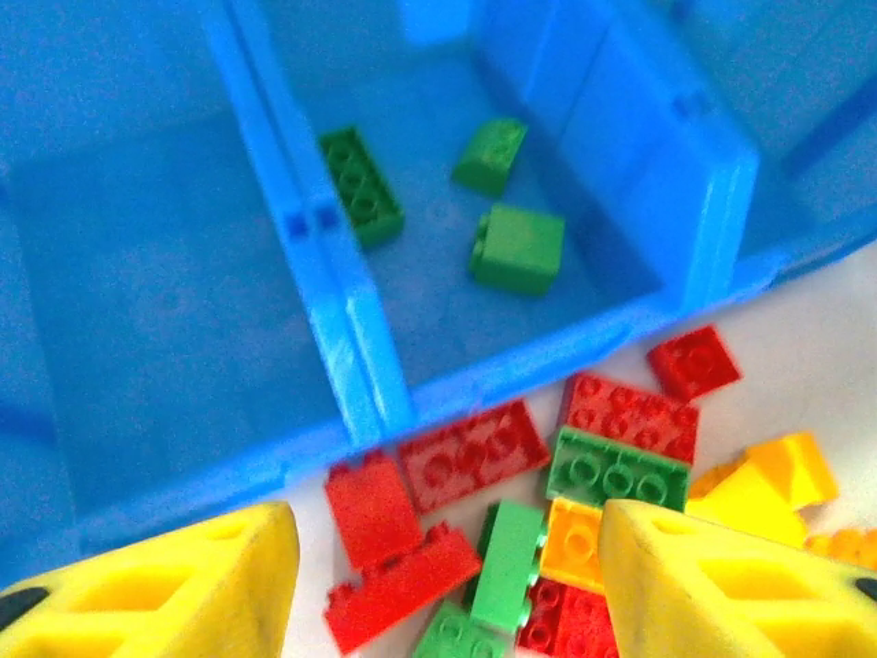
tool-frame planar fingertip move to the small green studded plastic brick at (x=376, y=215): left: 3.6 centimetres / up: 0.3 centimetres
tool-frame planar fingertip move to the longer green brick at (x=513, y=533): right: 2.9 centimetres / down: 10.3 centimetres
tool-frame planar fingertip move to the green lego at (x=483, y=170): right: 2.1 centimetres / up: 2.2 centimetres
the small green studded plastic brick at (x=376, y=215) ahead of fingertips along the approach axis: 21.1 centimetres
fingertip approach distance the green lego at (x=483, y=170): 23.4 centimetres
